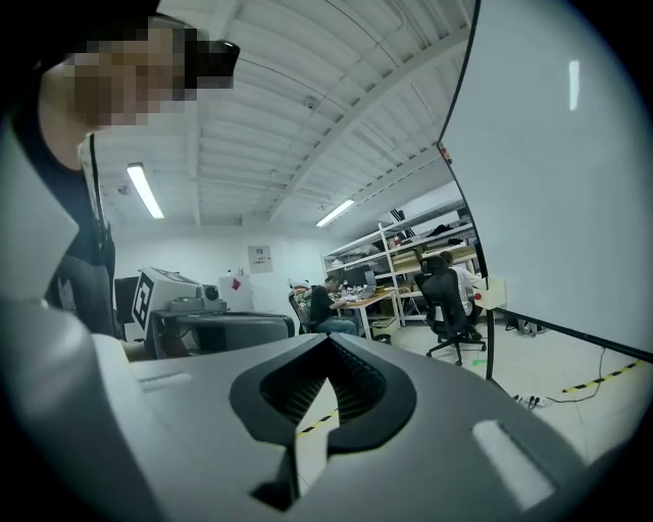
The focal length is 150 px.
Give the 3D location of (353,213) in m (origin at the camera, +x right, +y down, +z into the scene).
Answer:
(0.616, -1.142, 3.882)

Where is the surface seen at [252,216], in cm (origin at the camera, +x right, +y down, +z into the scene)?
(-165.8, -88.5, 306.4)

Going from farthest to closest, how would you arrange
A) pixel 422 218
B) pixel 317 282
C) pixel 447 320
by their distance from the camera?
pixel 317 282 > pixel 422 218 > pixel 447 320

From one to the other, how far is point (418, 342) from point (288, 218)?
11.700ft

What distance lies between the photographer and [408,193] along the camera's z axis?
9.261 feet

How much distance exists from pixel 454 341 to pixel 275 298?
9.549 feet

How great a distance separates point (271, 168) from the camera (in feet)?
6.573

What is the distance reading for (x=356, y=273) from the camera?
2814 millimetres

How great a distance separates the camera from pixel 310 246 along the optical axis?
12.651 ft

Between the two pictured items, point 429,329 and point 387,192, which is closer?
point 429,329

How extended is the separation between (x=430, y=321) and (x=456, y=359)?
0.518 metres

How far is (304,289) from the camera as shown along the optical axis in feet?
7.361

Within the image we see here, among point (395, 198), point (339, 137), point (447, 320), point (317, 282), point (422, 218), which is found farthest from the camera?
point (317, 282)

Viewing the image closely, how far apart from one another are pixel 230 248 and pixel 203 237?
573mm

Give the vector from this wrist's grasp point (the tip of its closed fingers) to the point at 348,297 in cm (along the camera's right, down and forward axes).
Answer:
(32.2, 61.1, 243.0)

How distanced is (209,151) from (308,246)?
280.6 centimetres

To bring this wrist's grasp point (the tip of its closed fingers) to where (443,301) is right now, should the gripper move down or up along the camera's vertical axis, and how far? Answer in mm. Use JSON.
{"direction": "down", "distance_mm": 371}

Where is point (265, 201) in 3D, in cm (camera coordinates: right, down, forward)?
(-124.4, -110.0, 278.8)

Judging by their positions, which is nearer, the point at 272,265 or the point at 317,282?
the point at 272,265

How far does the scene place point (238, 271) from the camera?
8.823ft

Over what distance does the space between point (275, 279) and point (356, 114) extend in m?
2.954

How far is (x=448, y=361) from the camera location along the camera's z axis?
119.0 cm

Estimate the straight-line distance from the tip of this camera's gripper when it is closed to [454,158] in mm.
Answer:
916

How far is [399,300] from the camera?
2.541 metres

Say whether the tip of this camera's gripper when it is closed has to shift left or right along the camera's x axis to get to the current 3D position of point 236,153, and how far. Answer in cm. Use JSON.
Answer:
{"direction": "left", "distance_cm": 116.3}

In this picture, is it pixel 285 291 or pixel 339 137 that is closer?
pixel 339 137

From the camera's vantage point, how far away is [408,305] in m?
2.547
